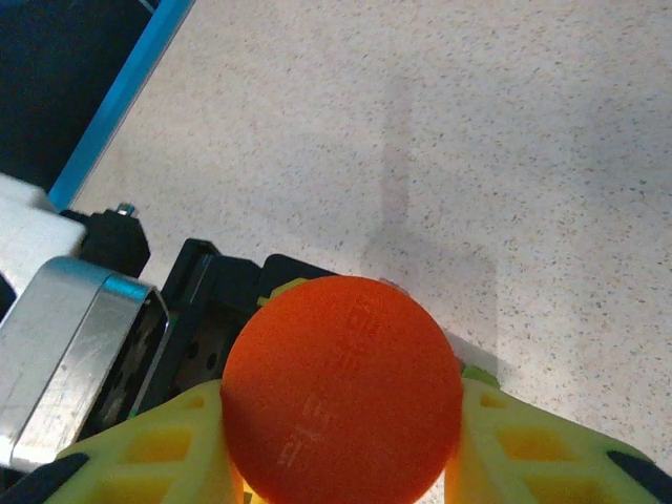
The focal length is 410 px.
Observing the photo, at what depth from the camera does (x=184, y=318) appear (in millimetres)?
149

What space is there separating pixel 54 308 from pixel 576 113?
405 millimetres

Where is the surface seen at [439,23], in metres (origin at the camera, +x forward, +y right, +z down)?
(0.431, 0.108, -0.246)

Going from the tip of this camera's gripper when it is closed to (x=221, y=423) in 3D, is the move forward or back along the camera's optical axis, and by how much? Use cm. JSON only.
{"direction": "back", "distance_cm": 2.0}

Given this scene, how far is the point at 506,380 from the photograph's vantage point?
32.2cm

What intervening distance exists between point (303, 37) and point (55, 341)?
50.1cm

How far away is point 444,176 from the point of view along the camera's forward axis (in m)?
0.385

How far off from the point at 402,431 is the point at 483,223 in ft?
1.029

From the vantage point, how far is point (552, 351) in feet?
1.036

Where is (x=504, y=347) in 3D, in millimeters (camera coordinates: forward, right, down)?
(329, 134, 73)

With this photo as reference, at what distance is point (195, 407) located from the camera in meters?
0.082

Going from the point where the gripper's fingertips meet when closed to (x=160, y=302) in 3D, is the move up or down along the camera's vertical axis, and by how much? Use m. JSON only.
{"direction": "up", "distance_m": 0.023}

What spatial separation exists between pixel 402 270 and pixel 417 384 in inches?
11.81

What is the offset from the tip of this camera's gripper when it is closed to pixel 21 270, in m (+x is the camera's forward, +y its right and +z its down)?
(0.001, -0.075, -0.031)

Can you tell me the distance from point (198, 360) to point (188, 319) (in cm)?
1.6

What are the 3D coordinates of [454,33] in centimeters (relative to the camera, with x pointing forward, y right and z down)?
(42.1, 12.0, -23.1)

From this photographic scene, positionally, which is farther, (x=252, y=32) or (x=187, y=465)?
(x=252, y=32)

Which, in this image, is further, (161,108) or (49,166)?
(49,166)

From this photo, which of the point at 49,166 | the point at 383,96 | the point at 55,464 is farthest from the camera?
the point at 49,166

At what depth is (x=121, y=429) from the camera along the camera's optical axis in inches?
2.74

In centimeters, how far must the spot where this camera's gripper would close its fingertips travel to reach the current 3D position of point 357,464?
1.9

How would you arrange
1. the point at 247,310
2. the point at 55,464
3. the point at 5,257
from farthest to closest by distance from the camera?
the point at 247,310 > the point at 5,257 > the point at 55,464

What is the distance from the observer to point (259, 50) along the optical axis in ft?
1.691

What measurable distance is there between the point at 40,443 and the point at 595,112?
1.384 ft

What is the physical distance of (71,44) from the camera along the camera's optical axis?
0.562m

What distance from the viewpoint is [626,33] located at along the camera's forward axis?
1.178ft

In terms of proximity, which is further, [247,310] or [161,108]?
[161,108]
